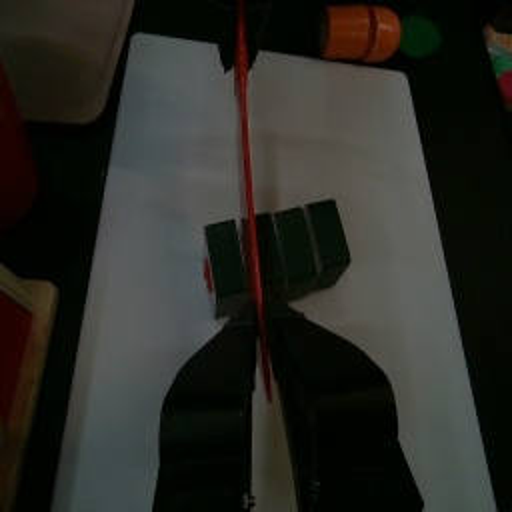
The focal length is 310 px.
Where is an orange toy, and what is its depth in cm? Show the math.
Location: (363, 29)
Edge pixels: (324, 31), (400, 36)
Size in the image = sqrt((400 - 324)**2 + (36 - 31)**2) = 76 px
Real size ~ 6.4 cm
Distance from the camera = focal length * real size / size in the image = 310 * 6.4 / 76 = 26.1 cm
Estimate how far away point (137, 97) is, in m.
0.233
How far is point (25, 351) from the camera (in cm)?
16.5
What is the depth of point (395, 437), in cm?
7.2
